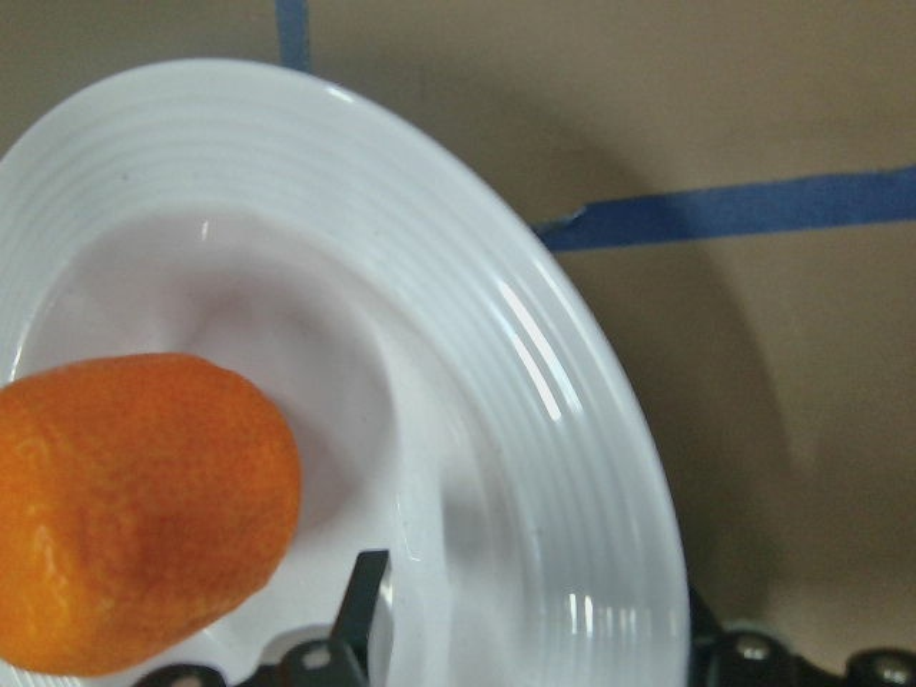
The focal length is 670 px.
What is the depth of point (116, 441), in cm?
13.3
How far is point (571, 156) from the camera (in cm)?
14.4
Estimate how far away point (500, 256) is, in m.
0.12
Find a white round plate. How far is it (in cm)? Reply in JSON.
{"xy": [244, 215], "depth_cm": 15.1}
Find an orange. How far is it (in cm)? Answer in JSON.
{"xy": [150, 465], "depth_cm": 13.3}
